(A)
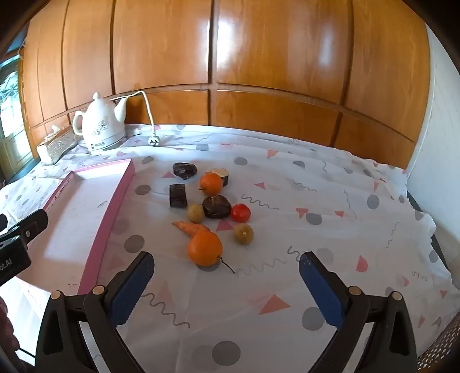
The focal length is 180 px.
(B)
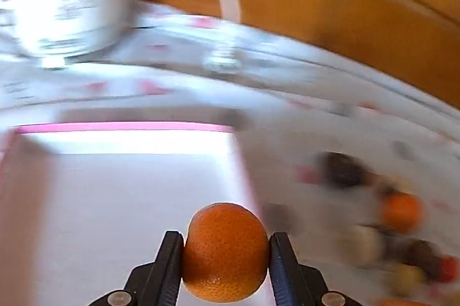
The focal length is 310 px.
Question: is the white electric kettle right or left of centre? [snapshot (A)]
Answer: Left.

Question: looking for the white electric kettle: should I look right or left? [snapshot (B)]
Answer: Left.

